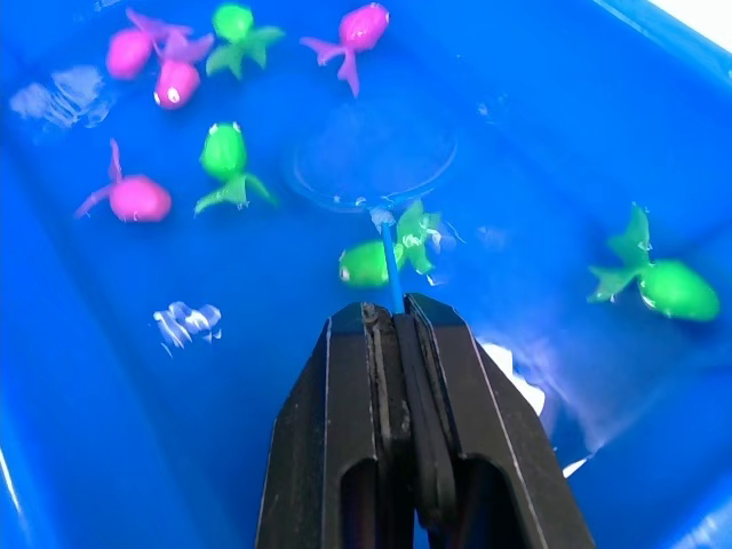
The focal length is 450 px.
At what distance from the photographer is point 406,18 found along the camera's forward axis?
18.9 centimetres

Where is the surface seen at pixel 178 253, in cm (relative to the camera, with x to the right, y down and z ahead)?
(-7.0, -0.7, 16.6)

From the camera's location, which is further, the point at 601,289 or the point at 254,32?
the point at 254,32

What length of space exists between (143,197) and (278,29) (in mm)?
101

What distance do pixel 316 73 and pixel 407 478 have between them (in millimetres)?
177

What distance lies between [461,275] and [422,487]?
10.6 centimetres

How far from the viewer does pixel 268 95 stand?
19.2 cm

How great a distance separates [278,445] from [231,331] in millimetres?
97

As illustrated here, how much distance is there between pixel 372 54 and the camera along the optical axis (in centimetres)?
19.3

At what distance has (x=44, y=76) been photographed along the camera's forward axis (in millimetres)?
202

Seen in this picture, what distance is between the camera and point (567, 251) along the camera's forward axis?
15.4 cm

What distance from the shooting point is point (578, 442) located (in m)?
0.13

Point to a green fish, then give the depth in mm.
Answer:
[373,263], 148 mm

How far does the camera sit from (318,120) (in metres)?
0.18

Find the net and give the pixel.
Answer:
[373, 156]

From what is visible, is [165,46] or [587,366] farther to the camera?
[165,46]

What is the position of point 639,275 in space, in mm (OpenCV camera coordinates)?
(87, 1, 142)

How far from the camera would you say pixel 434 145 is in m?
0.17
